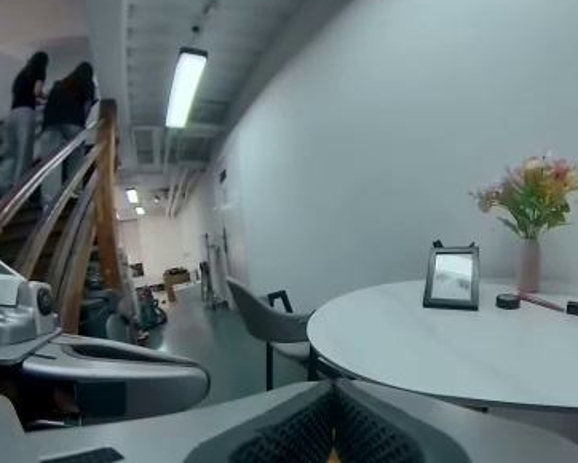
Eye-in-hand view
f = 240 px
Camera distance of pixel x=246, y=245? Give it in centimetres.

255.5 cm

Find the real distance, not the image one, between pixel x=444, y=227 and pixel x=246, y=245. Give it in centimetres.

207.4 cm

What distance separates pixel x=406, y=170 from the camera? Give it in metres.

0.864 m

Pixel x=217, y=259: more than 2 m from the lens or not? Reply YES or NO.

YES

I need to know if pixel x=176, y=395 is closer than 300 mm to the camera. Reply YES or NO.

YES

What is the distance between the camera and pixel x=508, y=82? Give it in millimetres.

503 mm

